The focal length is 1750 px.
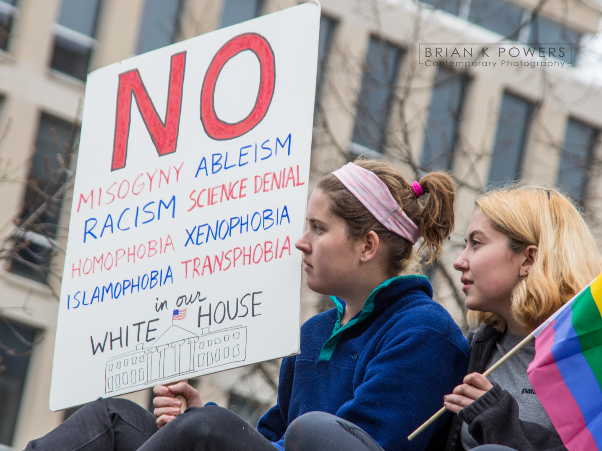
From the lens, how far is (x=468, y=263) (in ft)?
18.4

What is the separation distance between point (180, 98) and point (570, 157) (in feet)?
34.7

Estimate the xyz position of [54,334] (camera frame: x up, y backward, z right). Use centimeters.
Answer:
(-158, -2529, -357)

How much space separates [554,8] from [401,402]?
18896mm

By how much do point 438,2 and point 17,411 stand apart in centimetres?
997

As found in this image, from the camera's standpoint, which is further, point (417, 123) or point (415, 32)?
point (417, 123)

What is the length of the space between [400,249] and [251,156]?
604mm

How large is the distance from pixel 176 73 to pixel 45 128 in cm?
1846

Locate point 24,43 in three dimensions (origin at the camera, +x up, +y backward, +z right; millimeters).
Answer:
(2507, -24100, -3805)

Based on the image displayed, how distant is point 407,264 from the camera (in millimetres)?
6035

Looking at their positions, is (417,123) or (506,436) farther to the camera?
(417,123)

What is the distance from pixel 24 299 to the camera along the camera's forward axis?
23.3 metres

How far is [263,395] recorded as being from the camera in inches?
997

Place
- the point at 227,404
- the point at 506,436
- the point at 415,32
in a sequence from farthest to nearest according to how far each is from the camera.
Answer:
the point at 227,404
the point at 415,32
the point at 506,436

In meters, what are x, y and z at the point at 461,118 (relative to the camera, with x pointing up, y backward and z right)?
(1.00, -16.36, 1.50)

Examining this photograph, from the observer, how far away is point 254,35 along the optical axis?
20.5ft

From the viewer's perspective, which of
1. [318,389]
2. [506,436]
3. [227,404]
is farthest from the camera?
[227,404]

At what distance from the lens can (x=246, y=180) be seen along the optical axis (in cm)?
598

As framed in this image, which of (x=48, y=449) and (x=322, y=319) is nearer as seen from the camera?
(x=48, y=449)

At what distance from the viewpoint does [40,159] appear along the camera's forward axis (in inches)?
926

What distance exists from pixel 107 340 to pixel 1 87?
18.2 m

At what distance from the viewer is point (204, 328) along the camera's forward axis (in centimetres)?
572

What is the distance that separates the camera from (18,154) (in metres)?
24.1
